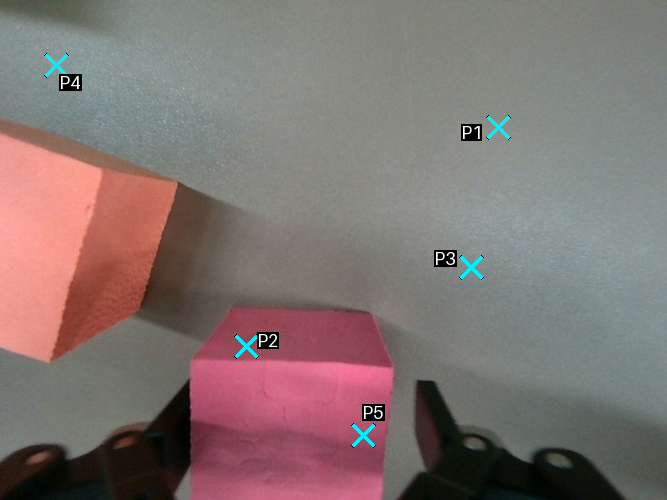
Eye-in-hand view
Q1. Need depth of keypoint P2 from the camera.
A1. 131 millimeters

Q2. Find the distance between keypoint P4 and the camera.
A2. 161 millimeters

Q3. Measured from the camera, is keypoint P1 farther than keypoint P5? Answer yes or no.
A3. yes

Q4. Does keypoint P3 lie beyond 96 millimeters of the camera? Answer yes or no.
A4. yes

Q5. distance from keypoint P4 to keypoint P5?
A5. 183 millimeters

